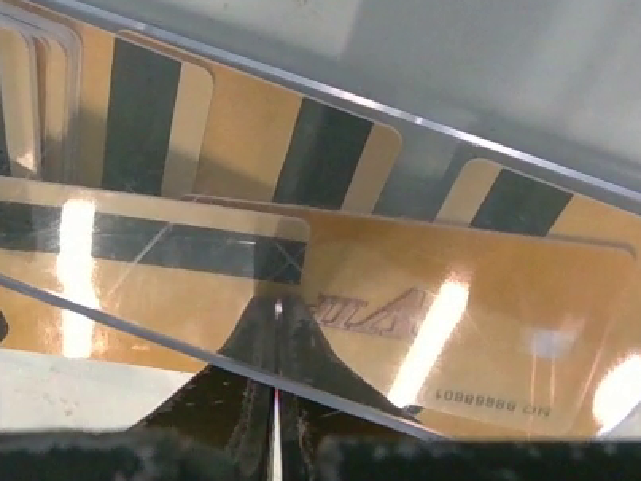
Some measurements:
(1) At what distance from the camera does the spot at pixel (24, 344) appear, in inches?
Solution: Somewhere near 6.3 in.
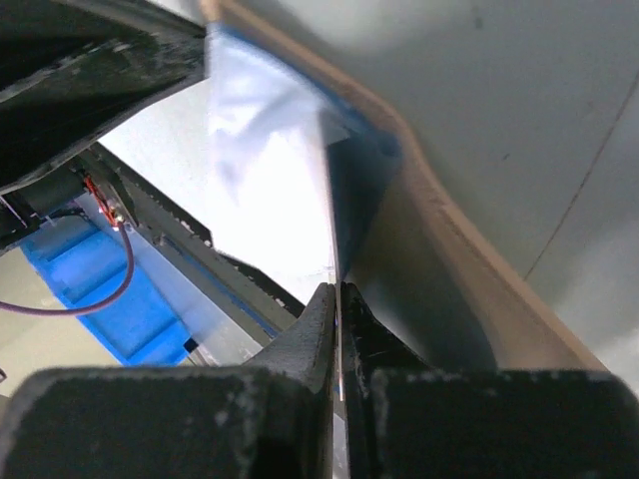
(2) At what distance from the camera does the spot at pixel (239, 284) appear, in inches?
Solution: Somewhere near 12.6 in.
